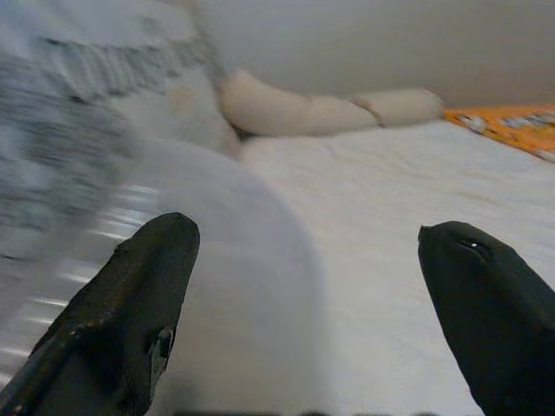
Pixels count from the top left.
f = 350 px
Distance from camera: which is greater, pixel (139, 43) or pixel (513, 292)?
Answer:
Pixel (139, 43).
How far does the camera sit from pixel (357, 185)? (Unit: cm) No need to be exact.
Answer:
76 centimeters.
So how far is pixel (139, 43) from pixel (513, 292)? (Unit: cm) No need to be exact.
Answer:
58 centimeters.
Find the depth of pixel (495, 300). (Unit: cm) No need to be exact.
Answer:
7 centimeters.
How far off is pixel (508, 311) from whoever took this picture? (Unit: cm) No need to be exact.
Answer:
7 centimeters.
distance from camera to pixel (175, 94)? (Unit: cm) No need to be exact.
Answer:
62 centimeters.
